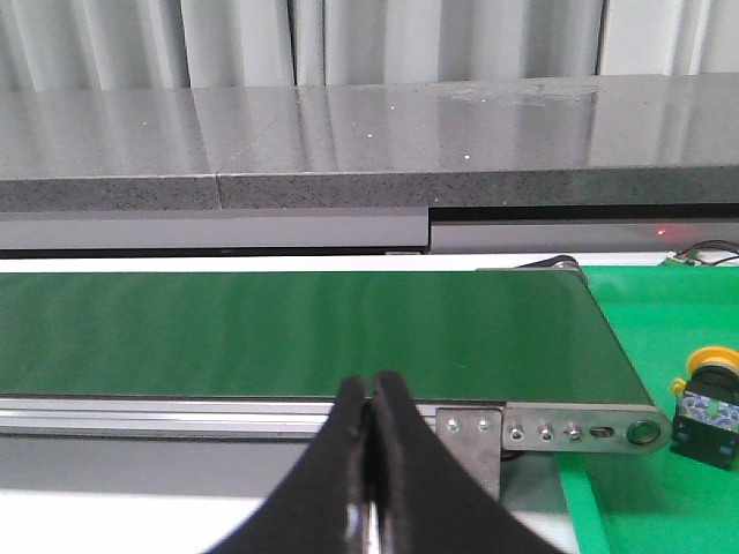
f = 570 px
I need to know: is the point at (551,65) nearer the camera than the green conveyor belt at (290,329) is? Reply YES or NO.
NO.
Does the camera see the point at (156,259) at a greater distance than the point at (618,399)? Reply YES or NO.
YES.
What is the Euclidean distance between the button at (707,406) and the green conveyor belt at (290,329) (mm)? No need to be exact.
Approx. 258 mm.
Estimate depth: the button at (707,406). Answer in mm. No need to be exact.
Approx. 343 mm.
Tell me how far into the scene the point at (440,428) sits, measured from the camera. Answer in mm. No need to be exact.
Approx. 301 mm.
